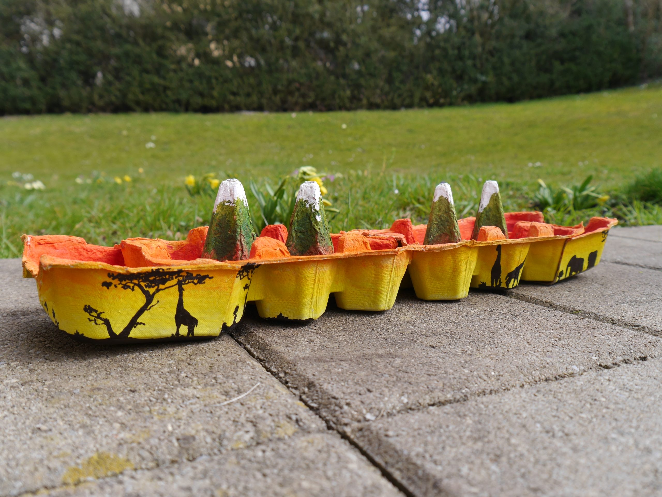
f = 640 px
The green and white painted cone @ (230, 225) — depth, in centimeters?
Somewhere near 36.1 cm.
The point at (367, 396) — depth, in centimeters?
Somewhere near 27.2 cm.
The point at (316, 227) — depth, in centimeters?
Somewhere near 36.2 cm.
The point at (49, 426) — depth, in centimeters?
Somewhere near 25.2 cm.
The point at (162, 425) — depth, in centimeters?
Somewhere near 25.3 cm.
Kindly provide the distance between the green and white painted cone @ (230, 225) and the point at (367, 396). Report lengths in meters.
That's roughly 0.138 m.
